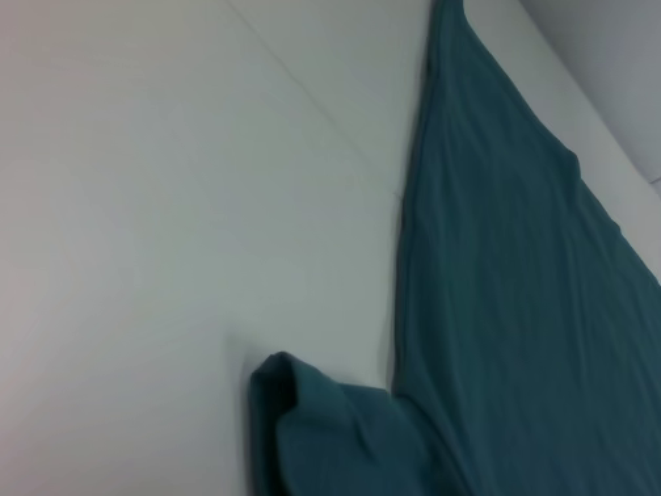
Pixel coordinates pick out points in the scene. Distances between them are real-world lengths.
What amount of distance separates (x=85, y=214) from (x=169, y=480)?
2.86 inches

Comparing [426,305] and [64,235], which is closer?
[64,235]

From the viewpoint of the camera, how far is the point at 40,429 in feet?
0.554

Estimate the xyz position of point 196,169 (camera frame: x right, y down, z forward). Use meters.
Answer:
(-0.044, -0.025, 0.259)

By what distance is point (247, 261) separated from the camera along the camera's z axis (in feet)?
0.846

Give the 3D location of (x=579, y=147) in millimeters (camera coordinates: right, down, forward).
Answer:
(233, -94, 771)

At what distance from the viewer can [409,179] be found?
403 mm

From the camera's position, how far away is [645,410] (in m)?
0.526

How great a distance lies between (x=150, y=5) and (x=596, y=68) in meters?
0.742

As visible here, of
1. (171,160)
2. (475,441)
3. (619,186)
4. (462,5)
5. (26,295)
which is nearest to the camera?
(26,295)

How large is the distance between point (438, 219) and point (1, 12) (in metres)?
0.224

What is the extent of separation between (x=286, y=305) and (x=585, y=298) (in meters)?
0.329

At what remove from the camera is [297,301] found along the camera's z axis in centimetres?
27.0

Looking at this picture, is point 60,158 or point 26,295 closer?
point 26,295

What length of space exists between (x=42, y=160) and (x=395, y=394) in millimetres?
152

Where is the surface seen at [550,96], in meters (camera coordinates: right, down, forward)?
(0.207, -0.143, 0.778)

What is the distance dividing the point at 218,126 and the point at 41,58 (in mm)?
72

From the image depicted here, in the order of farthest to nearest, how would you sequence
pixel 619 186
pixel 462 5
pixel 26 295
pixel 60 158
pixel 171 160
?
pixel 619 186 → pixel 462 5 → pixel 171 160 → pixel 60 158 → pixel 26 295

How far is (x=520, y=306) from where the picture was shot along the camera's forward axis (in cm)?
43.3

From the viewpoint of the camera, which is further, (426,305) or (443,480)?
(426,305)

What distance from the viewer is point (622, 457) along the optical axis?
0.447 meters

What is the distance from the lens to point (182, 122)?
0.266m

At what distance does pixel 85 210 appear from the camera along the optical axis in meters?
0.210
